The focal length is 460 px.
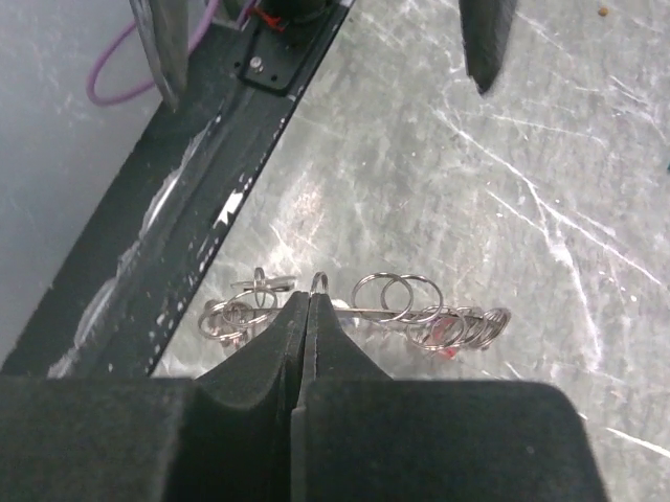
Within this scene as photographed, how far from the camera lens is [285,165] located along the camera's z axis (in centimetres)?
40.7

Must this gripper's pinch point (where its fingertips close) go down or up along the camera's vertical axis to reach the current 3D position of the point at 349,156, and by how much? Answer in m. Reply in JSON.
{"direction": "up", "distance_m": 0.102}

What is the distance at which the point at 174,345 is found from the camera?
370 millimetres

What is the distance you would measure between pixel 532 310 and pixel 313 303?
28.1 cm

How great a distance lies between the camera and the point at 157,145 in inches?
16.31

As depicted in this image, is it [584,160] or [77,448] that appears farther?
[584,160]

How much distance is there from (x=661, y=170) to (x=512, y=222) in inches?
5.29

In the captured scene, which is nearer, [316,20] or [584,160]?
[584,160]

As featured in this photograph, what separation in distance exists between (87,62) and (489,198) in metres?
0.412

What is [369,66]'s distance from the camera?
43.0cm

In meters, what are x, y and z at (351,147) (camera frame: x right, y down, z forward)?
(0.014, -0.092, 0.408)

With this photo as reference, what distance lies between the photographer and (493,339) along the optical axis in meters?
0.351

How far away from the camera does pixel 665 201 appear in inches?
14.82

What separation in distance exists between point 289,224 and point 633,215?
286 mm

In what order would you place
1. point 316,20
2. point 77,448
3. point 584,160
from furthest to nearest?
point 316,20 → point 584,160 → point 77,448

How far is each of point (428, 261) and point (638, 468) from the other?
20.8 cm

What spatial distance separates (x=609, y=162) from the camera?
1.275ft

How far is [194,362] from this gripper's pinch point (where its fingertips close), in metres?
0.251

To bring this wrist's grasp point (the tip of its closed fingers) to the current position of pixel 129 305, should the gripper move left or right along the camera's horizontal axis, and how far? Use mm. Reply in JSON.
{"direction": "left", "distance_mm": 165}

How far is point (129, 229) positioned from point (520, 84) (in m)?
0.375

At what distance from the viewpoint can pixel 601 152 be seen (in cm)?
39.1

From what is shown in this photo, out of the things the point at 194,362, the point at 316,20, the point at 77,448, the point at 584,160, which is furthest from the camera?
the point at 316,20

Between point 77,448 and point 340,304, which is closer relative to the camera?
point 77,448

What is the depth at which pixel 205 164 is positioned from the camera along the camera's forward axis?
0.410 meters

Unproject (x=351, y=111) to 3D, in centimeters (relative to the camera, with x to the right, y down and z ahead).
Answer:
(1.5, -12.9, 41.8)

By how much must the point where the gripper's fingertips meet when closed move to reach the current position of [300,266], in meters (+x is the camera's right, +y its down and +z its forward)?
(-0.020, -0.005, 0.232)

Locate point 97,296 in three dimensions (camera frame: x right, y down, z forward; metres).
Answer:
(-0.201, 0.039, 0.379)
